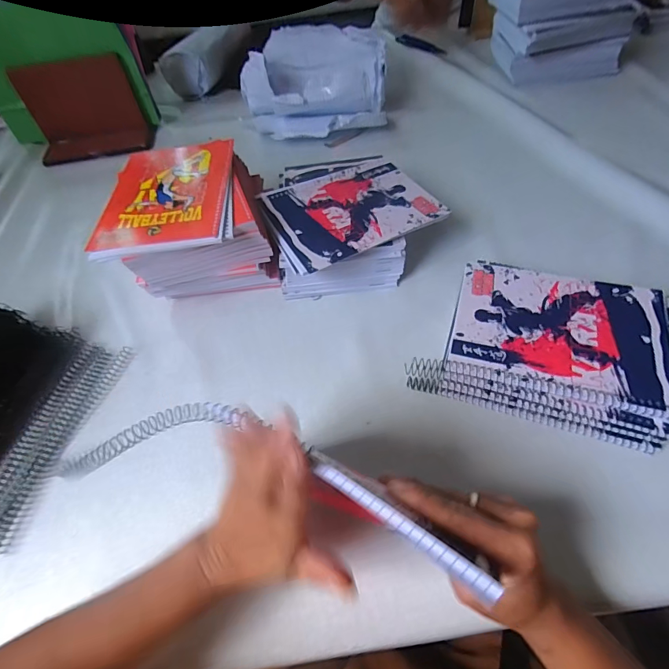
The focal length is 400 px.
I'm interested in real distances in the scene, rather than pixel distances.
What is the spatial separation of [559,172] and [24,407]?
2.438ft

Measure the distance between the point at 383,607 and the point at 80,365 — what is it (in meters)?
0.41

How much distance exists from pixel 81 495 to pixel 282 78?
82.7cm

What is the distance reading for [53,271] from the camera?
2.008 ft

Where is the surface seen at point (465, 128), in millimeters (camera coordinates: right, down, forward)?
(222, -350, 673)

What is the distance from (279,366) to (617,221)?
47.8 cm

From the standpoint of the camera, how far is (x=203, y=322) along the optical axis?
49.7 centimetres

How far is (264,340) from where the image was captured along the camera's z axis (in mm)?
466

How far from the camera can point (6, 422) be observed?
1.370ft

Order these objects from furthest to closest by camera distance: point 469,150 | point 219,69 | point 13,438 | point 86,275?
point 219,69 > point 469,150 > point 86,275 > point 13,438

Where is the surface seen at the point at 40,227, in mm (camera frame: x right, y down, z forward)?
(-496, -181, 668)

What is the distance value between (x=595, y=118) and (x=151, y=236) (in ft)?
2.68

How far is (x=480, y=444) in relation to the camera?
1.299ft

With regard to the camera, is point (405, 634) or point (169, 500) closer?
point (405, 634)

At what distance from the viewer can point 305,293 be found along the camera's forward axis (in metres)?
0.51

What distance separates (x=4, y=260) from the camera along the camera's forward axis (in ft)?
1.97

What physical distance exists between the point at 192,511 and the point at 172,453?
0.06 m

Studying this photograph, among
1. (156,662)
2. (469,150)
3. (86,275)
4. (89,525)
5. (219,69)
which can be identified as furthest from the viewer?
(219,69)

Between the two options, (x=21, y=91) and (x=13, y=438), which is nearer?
(x=13, y=438)

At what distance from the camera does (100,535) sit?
1.173ft

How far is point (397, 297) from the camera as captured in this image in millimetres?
491

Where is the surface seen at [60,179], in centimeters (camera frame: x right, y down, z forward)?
(-50.7, -28.8, 73.2)
